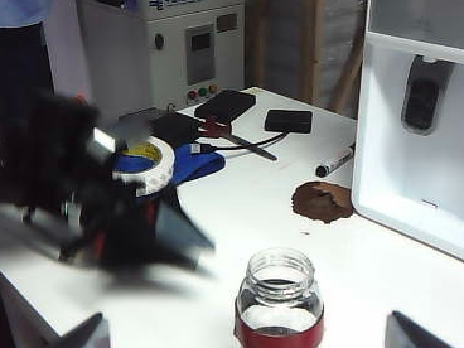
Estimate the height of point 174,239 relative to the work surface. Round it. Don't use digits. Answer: eight centimetres
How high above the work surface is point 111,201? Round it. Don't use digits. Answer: eleven centimetres
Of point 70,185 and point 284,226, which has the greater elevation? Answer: point 70,185
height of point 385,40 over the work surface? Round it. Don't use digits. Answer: twenty-two centimetres
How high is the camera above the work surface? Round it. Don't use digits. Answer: thirty-eight centimetres
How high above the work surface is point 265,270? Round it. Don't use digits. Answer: twelve centimetres
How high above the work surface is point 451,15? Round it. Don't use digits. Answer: twenty-five centimetres
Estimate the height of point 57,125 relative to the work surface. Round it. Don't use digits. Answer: sixteen centimetres
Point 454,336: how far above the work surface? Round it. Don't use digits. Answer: zero centimetres
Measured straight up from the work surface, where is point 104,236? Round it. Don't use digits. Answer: ten centimetres
